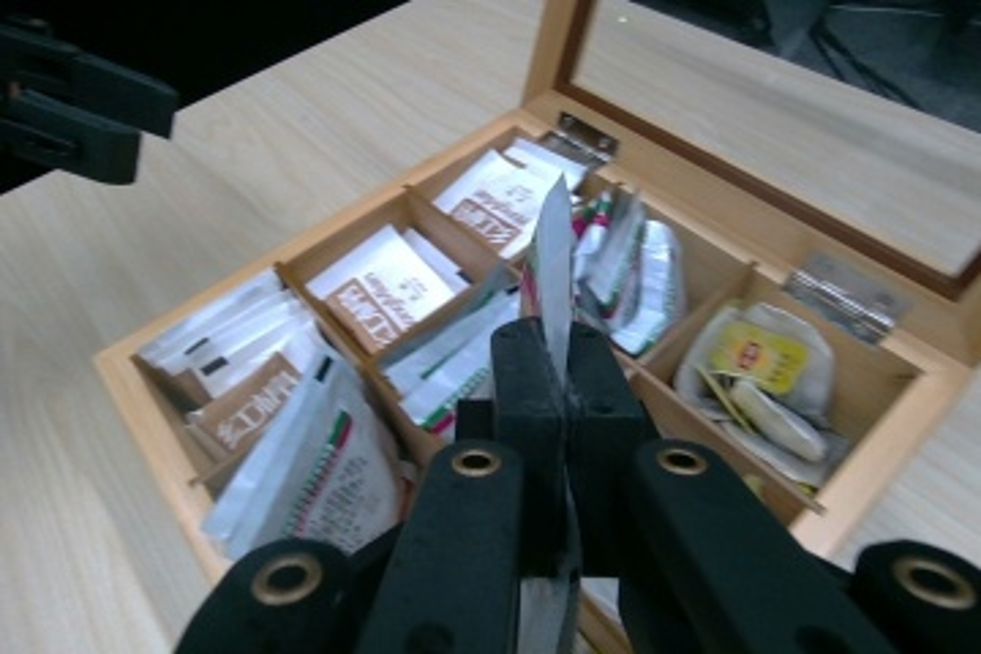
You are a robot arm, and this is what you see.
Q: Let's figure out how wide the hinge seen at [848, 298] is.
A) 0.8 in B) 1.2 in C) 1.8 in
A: A)
